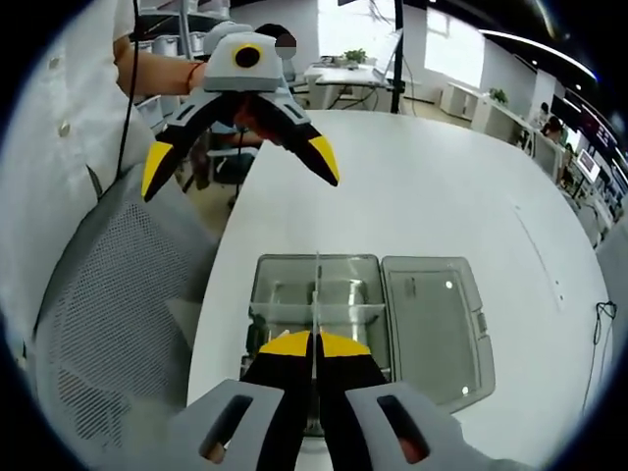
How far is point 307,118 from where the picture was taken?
182 mm

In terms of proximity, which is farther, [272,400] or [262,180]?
[262,180]

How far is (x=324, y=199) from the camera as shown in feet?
1.029

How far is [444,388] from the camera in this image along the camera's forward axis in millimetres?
123

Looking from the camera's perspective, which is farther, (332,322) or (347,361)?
(332,322)

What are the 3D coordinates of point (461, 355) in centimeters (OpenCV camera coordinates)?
(14.3, 11.2, 14.0)

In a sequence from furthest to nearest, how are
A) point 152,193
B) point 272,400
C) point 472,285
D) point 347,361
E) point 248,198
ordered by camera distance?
point 248,198
point 472,285
point 152,193
point 347,361
point 272,400

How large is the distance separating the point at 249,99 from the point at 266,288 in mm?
208

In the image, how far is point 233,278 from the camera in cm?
23.4

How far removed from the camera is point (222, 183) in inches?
40.30

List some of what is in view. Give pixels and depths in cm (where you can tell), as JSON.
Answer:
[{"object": "mesh chair", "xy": [119, 325]}, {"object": "thin clear divider", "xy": [316, 285]}, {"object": "box", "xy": [358, 285], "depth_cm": 22.0}]

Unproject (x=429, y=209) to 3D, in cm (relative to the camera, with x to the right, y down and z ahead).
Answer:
(18.4, -4.9, 29.4)

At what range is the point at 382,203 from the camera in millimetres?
304

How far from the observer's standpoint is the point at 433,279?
192 mm

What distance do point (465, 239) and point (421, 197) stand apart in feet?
0.340

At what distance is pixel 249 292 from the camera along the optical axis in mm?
222

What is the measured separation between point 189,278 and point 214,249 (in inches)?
2.26

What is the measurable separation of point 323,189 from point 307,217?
66 millimetres
